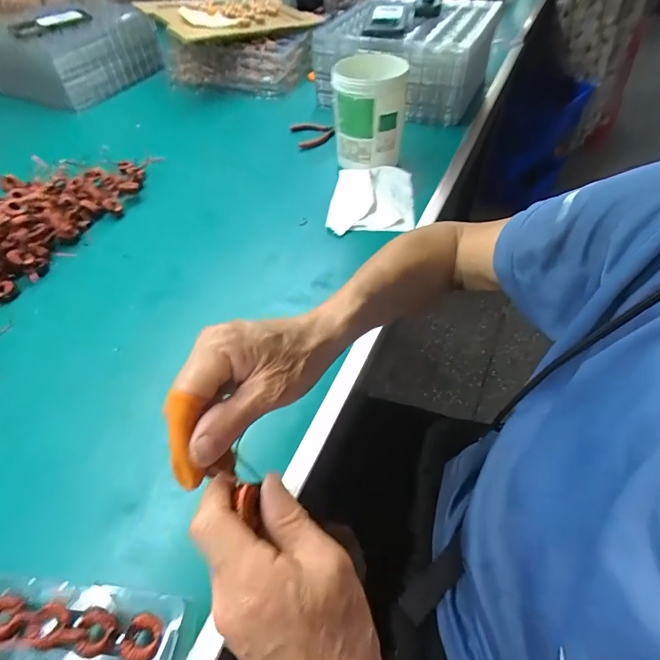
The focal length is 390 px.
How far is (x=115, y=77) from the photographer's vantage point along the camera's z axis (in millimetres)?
856

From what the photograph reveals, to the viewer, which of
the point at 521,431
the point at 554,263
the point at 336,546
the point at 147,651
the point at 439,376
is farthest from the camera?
the point at 439,376

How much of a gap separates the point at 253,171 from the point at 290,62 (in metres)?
0.264

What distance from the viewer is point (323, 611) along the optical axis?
0.607 feet

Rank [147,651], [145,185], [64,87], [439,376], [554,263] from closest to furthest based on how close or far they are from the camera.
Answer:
[147,651] < [554,263] < [145,185] < [64,87] < [439,376]

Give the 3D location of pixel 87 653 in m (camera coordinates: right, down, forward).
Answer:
(-0.158, 0.211, 0.257)

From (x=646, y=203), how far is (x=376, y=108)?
0.414 meters

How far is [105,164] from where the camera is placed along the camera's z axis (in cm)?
66.1

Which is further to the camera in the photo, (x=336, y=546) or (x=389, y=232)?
(x=389, y=232)

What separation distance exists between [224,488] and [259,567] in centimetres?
4.4

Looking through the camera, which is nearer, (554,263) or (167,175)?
(554,263)

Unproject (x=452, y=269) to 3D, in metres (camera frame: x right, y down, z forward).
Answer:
(0.123, -0.061, 0.398)

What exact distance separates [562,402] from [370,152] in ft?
1.512

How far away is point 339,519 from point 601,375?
335mm

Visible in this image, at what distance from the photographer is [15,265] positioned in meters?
0.498

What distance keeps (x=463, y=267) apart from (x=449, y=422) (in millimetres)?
237

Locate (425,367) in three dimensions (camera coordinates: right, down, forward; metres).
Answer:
(0.294, 0.116, 1.210)

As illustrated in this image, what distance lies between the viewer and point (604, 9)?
140.8cm

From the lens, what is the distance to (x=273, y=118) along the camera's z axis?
2.520 feet

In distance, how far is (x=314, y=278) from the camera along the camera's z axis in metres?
0.489

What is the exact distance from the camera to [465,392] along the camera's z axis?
117.7cm

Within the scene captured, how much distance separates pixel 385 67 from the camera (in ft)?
1.756

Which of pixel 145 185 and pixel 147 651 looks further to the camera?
pixel 145 185
